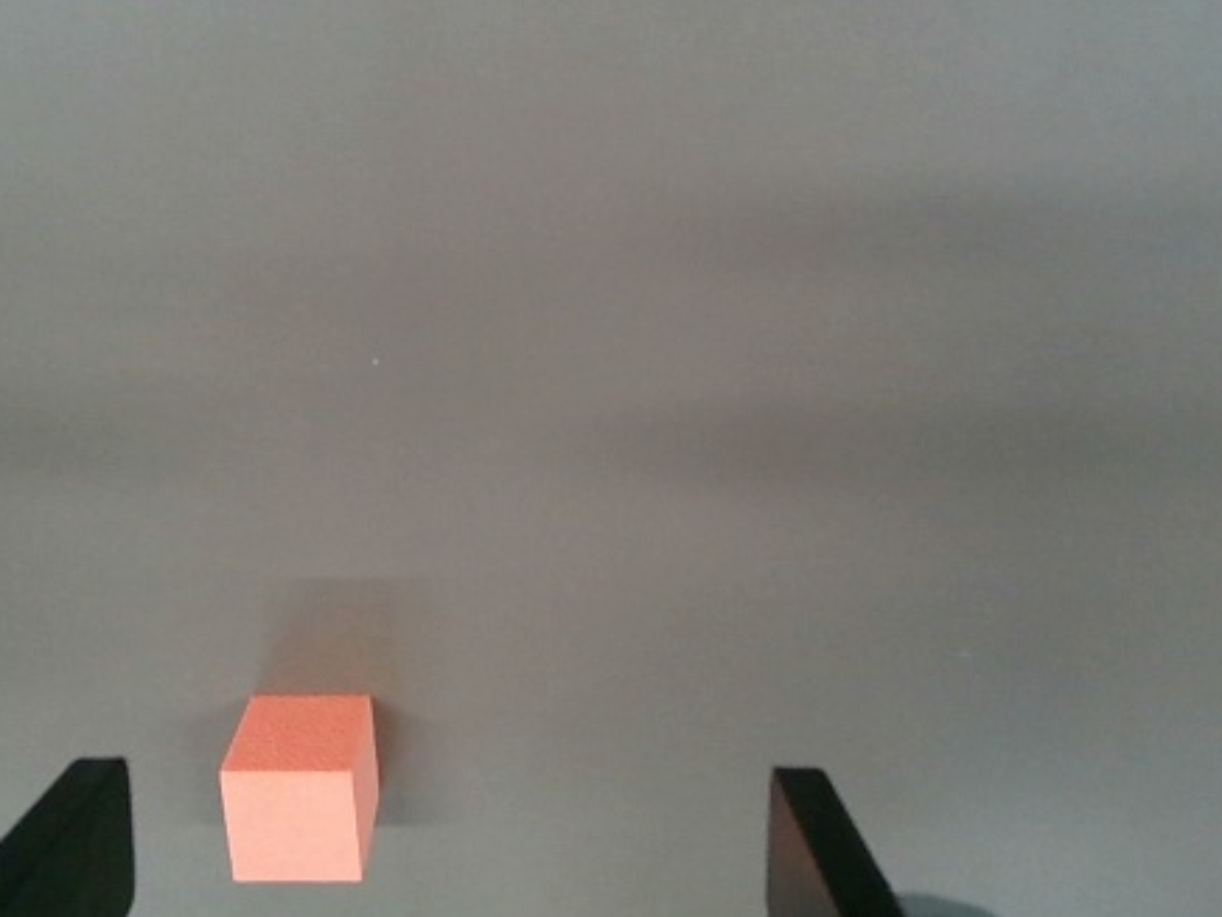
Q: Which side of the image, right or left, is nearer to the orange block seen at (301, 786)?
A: Left.
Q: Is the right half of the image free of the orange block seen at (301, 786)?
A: Yes.
